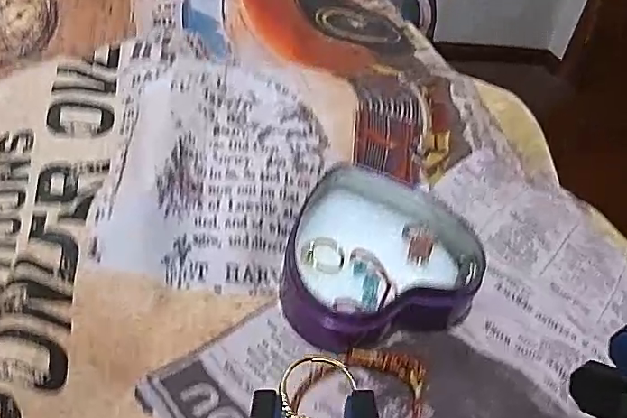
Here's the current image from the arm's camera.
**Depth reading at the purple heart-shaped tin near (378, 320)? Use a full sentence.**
The depth of the purple heart-shaped tin near (378, 320) is 9.9 in.

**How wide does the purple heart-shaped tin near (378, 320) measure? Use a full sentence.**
The width across the purple heart-shaped tin near (378, 320) works out to 3.8 in.

